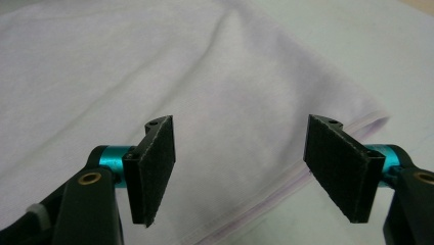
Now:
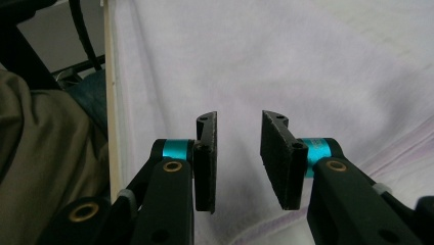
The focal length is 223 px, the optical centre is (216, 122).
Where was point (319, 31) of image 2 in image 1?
[126, 103]
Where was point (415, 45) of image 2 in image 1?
[203, 125]
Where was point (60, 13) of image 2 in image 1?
out of view
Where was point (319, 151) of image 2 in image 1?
on the gripper
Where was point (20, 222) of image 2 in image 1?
out of view
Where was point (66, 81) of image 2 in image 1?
out of view
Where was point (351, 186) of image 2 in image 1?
on the gripper
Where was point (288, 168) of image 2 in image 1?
on the gripper
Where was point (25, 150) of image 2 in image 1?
out of view
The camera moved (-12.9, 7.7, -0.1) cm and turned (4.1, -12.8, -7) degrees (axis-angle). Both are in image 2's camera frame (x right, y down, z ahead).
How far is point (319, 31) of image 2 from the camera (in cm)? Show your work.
Same point in image 1: (126, 103)
Lens distortion: small
With the camera's turn undone = (126, 103) rotated by (-4.1, 12.8, 7) degrees = (182, 112)
Shift in x = 182 − 319 = -137 px
Pixels from centre = 182 − 216 = -34 px
Depth = (focal length × move right − pixels from centre × move ahead) / shift = (223 × (-12.9) − (-34) × (-0.1)) / (-137) = (-2876.7 − 3.4) / (-137) = -2880.1 / (-137) = 21.0 cm
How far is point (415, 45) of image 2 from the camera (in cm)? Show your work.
Same point in image 1: (203, 125)
Lens distortion: small
With the camera's turn undone = (203, 125) rotated by (-4.1, 12.8, 7) degrees = (252, 143)
Shift in x = 252 − 415 = -163 px
Pixels from centre = 252 − 216 = 36 px
Depth = (focal length × move right − pixels from centre × move ahead) / shift = (223 × (-12.9) − 36 × (-0.1)) / (-163) = (-2876.7 − (-3.6)) / (-163) = -2873.1 / (-163) = 17.6 cm
